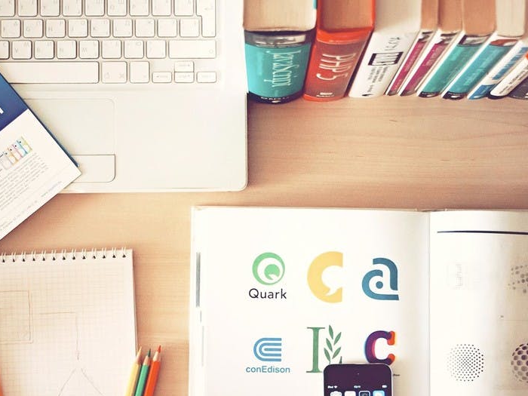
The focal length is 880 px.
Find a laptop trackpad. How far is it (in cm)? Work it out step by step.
Position in the image: (82, 133)
Opposite edges: (55, 99), (113, 178)
Size in pixels = √((113 - 55)² + (178 - 99)²) = 98 px
Actual size ≈ 8.4 cm
Depth = focal length · actual size / size in pixels = 880 · 8.4 / 98 = 75.4 cm
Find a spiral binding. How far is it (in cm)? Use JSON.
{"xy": [53, 255], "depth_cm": 76.5}
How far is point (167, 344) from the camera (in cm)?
76.9
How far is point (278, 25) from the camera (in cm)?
61.7
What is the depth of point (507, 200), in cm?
78.0
